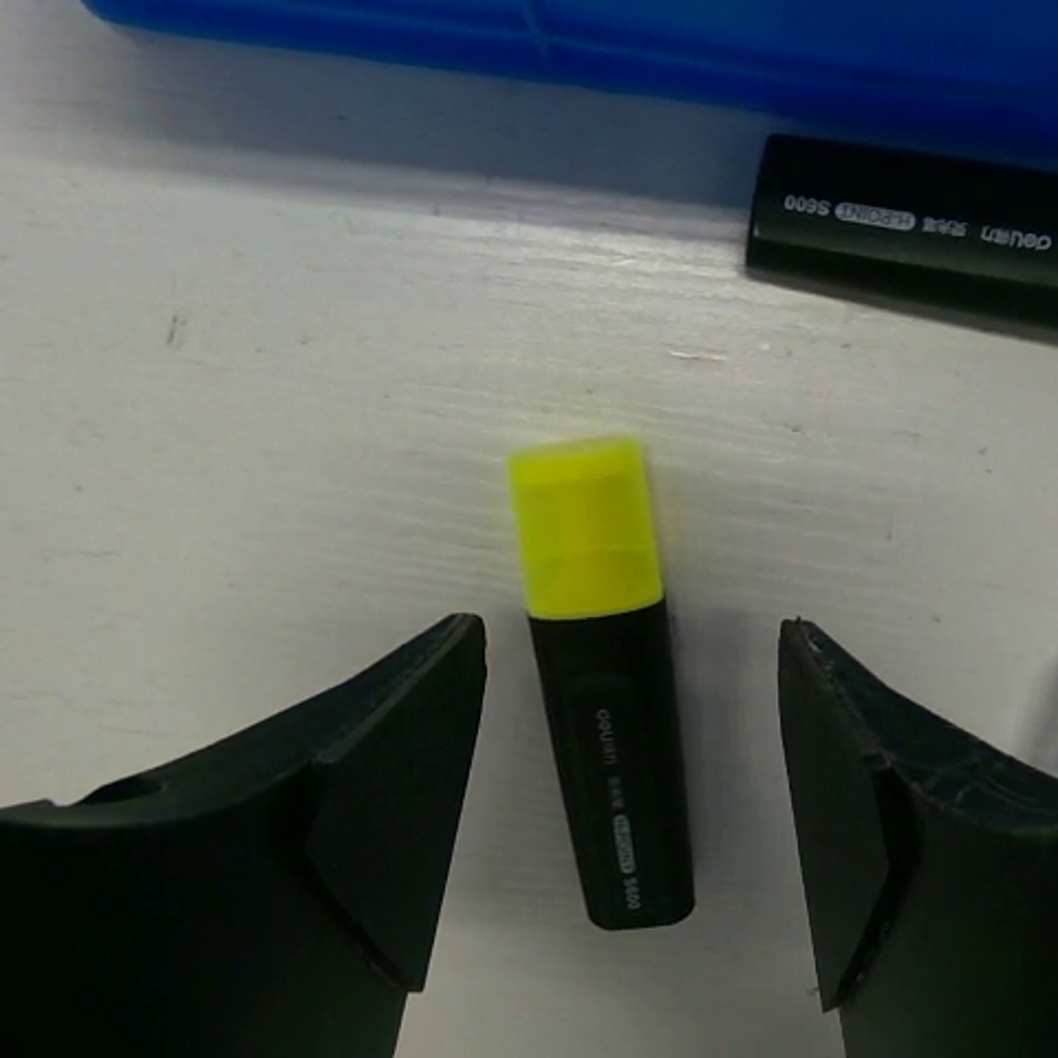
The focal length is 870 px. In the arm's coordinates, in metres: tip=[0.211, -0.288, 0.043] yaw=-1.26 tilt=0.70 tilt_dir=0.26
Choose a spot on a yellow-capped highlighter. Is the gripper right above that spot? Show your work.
Yellow-capped highlighter: pixel (598, 664)
Where the gripper would land: (626, 609)
Offset right in the image: about -0.006 m
Offset up in the image: about -0.012 m
Image right, in the arm's axes = (cos(yaw), sin(yaw)) = (cos(-1.26), sin(-1.26)) = (0.306, -0.952)
Image up, in the arm's axes = (-sin(yaw), cos(yaw)) = (0.952, 0.306)
Move = offset right * image right + offset up * image up = -0.006 * (0.306, -0.952) + (-0.012) * (0.952, 0.306) = (-0.013, 0.002) m
Target = tip + move = (0.211, -0.288) + (-0.013, 0.002) = (0.198, -0.286) m
Distance to move = sqrt((-0.013)^2 + 0.002^2) = 0.013 m
Lined up (within 0.02 m)? 0.013 < 0.02, so yes
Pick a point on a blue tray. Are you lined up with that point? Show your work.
Blue tray: pixel (851, 54)
Where the gripper would land: (626, 609)
Offset right in the image: about 0.033 m
Offset up in the image: about 0.089 m
Image right, in the arm's axes = (cos(yaw), sin(yaw)) = (cos(-1.26), sin(-1.26)) = (0.306, -0.952)
Image up, in the arm's axes = (-sin(yaw), cos(yaw)) = (0.952, 0.306)
Move = offset right * image right + offset up * image up = 0.033 * (0.306, -0.952) + 0.089 * (0.952, 0.306) = (0.095, -0.004) m
Target = tip + move = (0.211, -0.288) + (0.095, -0.004) = (0.306, -0.292) m
Distance to move = sqrt(0.095^2 + (-0.004)^2) = 0.095 m
Lined up (within 0.02 m)? 0.095 >= 0.02, so no
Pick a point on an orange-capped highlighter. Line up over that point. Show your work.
Orange-capped highlighter: pixel (1050, 247)
Where the gripper would land: (626, 609)
Offset right in the image: about 0.075 m
Offset up in the image: about 0.066 m
Image right, in the arm's axes = (cos(yaw), sin(yaw)) = (cos(-1.26), sin(-1.26)) = (0.306, -0.952)
Image up, in the arm's axes = (-sin(yaw), cos(yaw)) = (0.952, 0.306)
Move = offset right * image right + offset up * image up = 0.075 * (0.306, -0.952) + 0.066 * (0.952, 0.306) = (0.086, -0.051) m
Target = tip + move = (0.211, -0.288) + (0.086, -0.051) = (0.297, -0.339) m
Distance to move = sqrt(0.086^2 + (-0.051)^2) = 0.100 m
Lined up already (within 0.02 m)? 0.100 >= 0.02, so no
